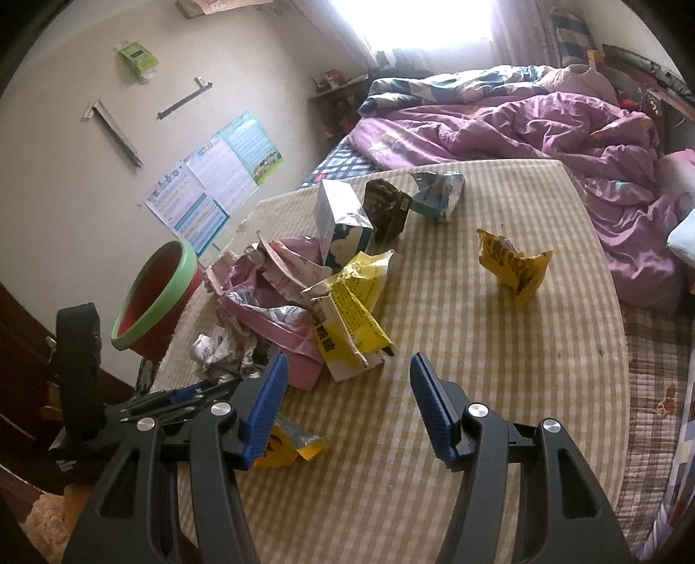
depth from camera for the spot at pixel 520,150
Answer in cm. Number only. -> 65.6
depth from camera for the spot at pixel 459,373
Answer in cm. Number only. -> 17.1
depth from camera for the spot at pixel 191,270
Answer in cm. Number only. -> 38.9
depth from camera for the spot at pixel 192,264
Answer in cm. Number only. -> 39.6
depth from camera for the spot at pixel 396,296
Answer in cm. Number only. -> 23.3
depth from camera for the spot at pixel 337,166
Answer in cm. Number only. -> 126.6
